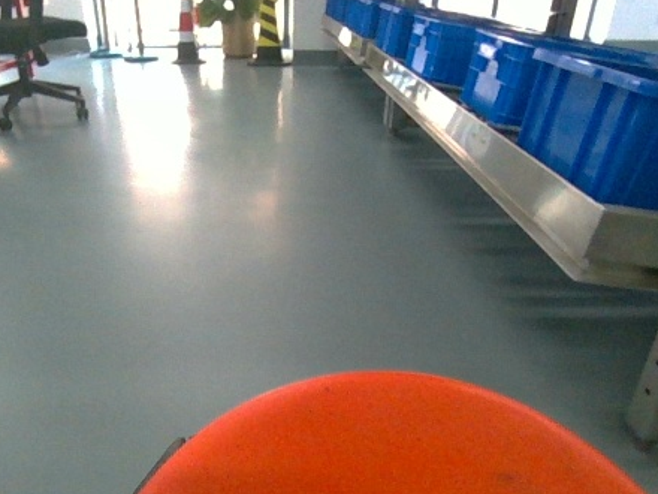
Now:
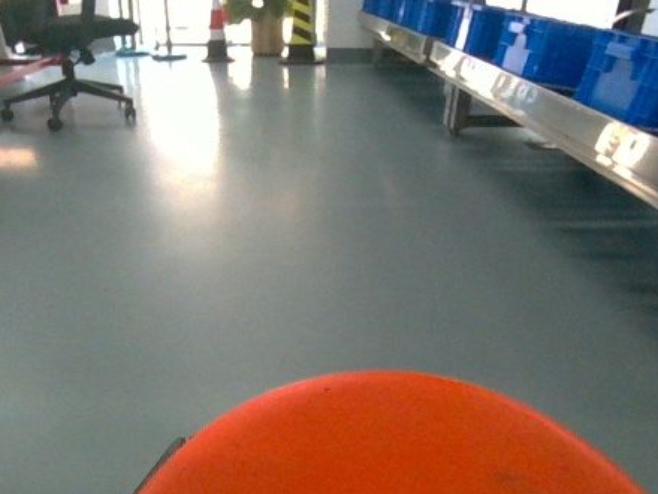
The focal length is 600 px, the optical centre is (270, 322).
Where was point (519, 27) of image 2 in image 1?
[421, 29]
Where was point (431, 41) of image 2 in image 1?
[366, 42]
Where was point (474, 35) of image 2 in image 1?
[394, 36]
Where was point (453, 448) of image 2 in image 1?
on the gripper
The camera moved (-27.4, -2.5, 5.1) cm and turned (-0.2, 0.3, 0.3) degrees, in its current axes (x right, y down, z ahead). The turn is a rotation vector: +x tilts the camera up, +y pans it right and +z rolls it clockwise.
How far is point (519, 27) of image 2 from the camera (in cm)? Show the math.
In image 1: (421, 29)
Lens distortion: small
Corrected for the turn = (421, 29) rotated by (0.2, -0.3, -0.3) degrees = (416, 26)
Disparity in x = 416 − 519 = -103 px
Pixels from centre = 416 − 270 = 146 px
Depth = (focal length × move right − pixels from centre × move ahead) / disparity = (600 × (-27.4) − 146 × 5.1) / (-103) = (-16440 − 744.6) / (-103) = -17184.6 / (-103) = 166.8 cm
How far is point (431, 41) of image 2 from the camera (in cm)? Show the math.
In image 1: (366, 42)
Lens distortion: small
Corrected for the turn = (366, 42) rotated by (0.2, -0.3, -0.3) degrees = (361, 39)
Disparity in x = 361 − 431 = -70 px
Pixels from centre = 361 − 270 = 91 px
Depth = (focal length × move right − pixels from centre × move ahead) / disparity = (600 × (-27.4) − 91 × 5.1) / (-70) = (-16440 − 464.1) / (-70) = -16904.1 / (-70) = 241.5 cm
